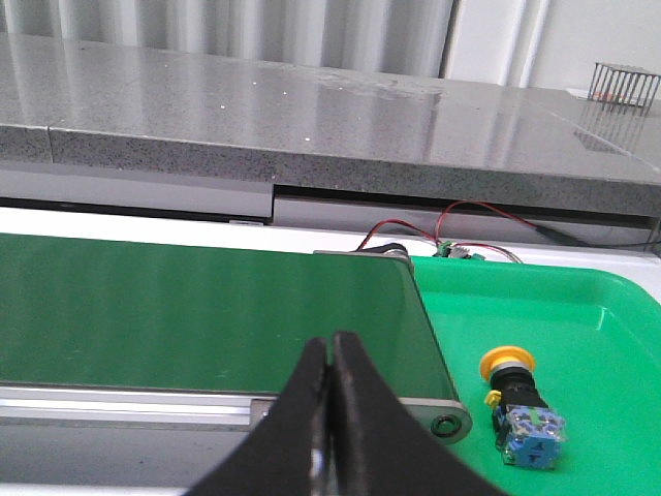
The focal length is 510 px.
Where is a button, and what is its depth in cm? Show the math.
Location: (520, 403)
Edge pixels: (509, 345), (538, 470)
Size in pixels = √((538 − 509)² + (470 − 345)²) = 128 px
Real size ≈ 8.1 cm
Distance = focal length × real size ÷ size in pixels = 510 × 8.1 ÷ 128 = 32.3 cm
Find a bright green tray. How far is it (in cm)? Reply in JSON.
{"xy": [590, 310], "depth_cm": 48.5}
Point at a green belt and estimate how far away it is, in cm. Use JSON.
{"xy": [195, 310], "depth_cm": 31.5}
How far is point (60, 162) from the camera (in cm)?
53.5
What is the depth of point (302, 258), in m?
0.384
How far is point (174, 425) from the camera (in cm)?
26.2
